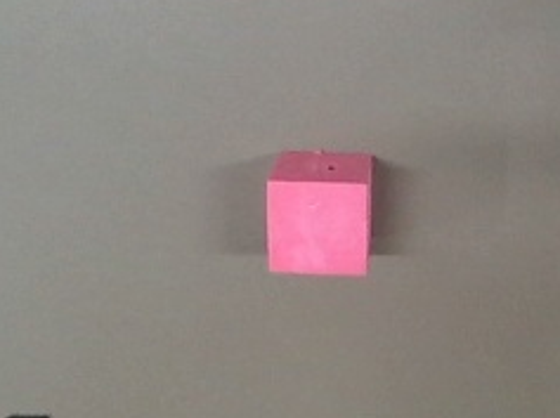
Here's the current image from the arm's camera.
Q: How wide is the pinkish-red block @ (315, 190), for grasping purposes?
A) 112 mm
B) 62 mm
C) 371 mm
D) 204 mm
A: B) 62 mm
